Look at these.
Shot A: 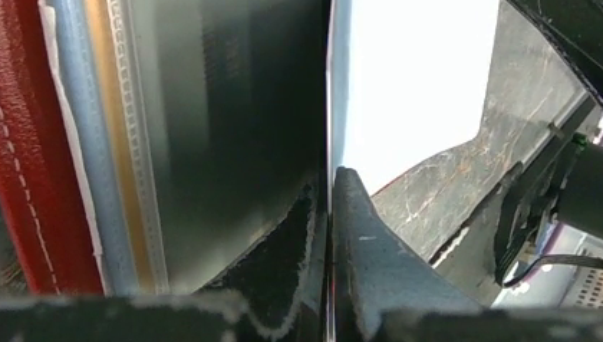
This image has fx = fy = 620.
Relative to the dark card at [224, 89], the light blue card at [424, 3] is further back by 1.7 inches.
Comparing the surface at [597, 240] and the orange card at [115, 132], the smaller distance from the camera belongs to the orange card at [115, 132].
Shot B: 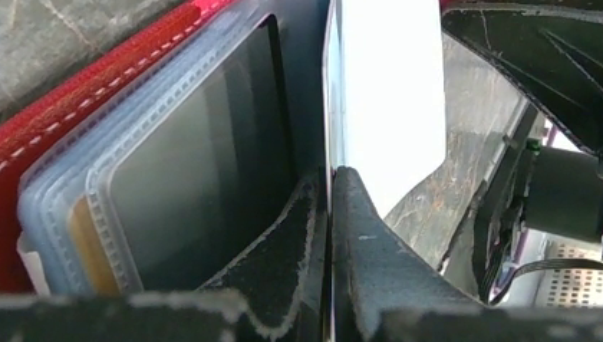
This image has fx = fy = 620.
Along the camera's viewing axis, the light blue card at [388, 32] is 6.6 inches out.
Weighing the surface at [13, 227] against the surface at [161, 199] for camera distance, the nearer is the surface at [13, 227].
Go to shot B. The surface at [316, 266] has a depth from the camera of 3.6 inches.
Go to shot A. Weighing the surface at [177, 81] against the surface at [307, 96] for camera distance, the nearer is the surface at [177, 81].
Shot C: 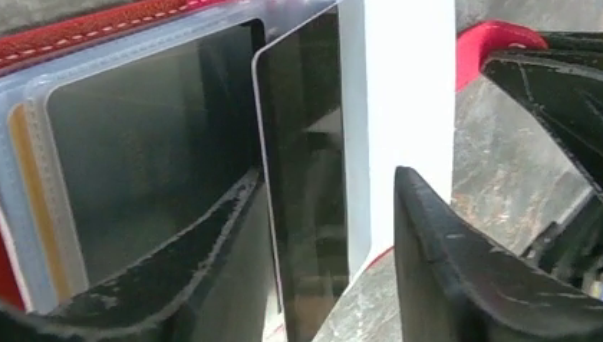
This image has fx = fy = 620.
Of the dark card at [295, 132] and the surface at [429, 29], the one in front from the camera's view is the dark card at [295, 132].
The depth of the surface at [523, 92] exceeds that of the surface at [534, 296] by 5.9 inches.
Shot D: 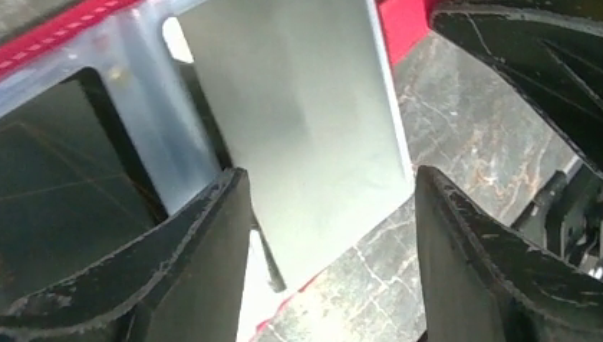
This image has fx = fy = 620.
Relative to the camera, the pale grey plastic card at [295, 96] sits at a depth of 6.2 inches.
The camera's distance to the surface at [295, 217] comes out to 6.7 inches.
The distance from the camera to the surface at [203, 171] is 5.8 inches.
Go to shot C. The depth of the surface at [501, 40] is 8.9 inches.
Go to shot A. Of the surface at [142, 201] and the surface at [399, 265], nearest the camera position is the surface at [399, 265].
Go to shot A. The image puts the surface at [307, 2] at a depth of 5.2 inches.
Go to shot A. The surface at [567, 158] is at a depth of 16.3 inches.
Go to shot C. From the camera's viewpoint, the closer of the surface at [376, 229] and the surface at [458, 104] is the surface at [376, 229].
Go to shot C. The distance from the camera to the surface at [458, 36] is 8.5 inches.
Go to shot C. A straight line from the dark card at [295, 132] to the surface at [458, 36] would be 3.9 inches long.
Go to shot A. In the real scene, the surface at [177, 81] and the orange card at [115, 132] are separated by 0.6 inches, point to point.
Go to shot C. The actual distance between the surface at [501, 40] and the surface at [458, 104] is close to 1.1 inches.
